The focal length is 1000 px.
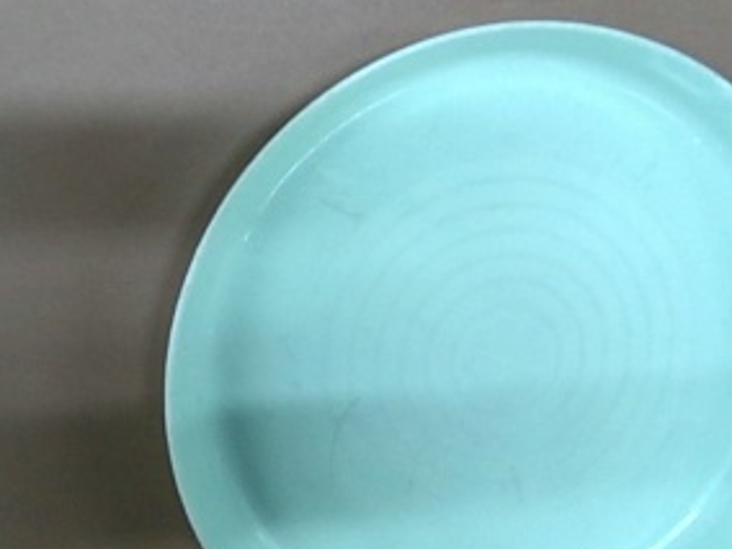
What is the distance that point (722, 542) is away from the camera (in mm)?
293

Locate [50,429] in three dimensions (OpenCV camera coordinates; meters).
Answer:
(-0.080, 0.039, 0.256)

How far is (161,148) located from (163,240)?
0.92 inches

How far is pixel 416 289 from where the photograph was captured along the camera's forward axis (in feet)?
0.87

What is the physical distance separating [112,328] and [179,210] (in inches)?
1.36

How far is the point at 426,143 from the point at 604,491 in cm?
11.6

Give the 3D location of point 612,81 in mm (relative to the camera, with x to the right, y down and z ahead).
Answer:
(64, -50, 257)

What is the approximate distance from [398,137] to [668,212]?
0.263ft

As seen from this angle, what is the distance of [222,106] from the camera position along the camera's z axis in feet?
0.81

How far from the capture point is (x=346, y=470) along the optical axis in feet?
0.90

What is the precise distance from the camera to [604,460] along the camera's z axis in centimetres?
29.1

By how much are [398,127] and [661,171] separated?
0.07 m

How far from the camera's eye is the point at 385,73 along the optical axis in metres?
0.24

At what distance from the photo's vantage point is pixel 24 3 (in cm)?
23.0

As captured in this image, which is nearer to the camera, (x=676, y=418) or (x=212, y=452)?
(x=212, y=452)

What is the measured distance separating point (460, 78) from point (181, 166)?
0.242ft

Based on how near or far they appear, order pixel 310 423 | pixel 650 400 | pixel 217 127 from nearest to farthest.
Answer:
pixel 217 127
pixel 310 423
pixel 650 400

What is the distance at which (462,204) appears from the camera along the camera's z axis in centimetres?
26.3

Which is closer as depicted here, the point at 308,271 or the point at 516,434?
the point at 308,271

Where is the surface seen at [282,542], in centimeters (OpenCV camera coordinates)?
(-2.3, 7.2, 27.4)

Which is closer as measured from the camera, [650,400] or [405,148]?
[405,148]

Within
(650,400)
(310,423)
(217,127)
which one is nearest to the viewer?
(217,127)

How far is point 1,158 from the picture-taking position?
23.8 cm
